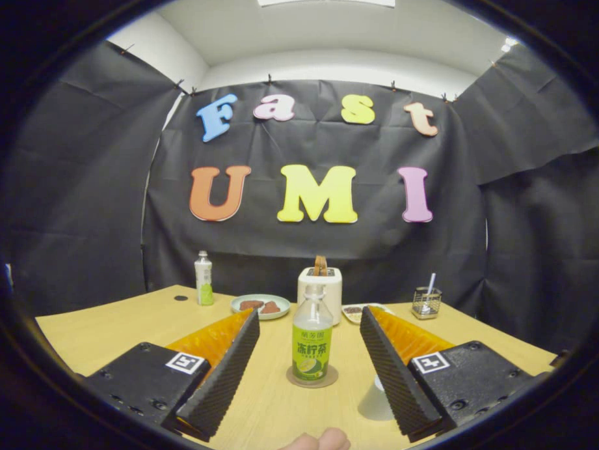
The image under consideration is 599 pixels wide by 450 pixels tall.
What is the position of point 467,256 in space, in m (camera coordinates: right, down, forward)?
(0.799, 0.174, 0.752)

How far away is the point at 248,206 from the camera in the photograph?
0.89 metres

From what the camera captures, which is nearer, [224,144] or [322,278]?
[322,278]

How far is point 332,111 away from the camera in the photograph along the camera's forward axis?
0.93m

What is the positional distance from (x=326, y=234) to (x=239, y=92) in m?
1.10

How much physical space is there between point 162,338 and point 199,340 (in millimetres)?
424

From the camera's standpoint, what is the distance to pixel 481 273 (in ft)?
2.37

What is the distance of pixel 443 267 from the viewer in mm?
770

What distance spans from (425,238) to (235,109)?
4.083 feet

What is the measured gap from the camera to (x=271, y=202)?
884mm

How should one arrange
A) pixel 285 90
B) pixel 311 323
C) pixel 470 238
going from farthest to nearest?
pixel 285 90
pixel 470 238
pixel 311 323

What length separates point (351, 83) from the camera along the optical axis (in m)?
0.96

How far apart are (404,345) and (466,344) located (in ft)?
0.12

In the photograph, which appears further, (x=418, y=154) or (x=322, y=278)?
(x=418, y=154)

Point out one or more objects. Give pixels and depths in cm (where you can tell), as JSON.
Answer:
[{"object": "white toaster", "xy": [334, 295], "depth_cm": 52.9}, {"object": "pale cup", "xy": [373, 400]}, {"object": "wooden table", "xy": [105, 327]}, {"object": "clear bottle", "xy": [311, 340]}, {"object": "round brown coaster", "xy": [330, 377], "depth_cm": 27.5}, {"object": "straw", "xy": [432, 282], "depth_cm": 55.8}]

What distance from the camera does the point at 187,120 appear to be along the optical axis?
3.135 ft

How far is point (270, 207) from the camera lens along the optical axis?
2.887 ft

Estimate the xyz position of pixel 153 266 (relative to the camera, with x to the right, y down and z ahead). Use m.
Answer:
(-0.736, 0.232, 0.837)
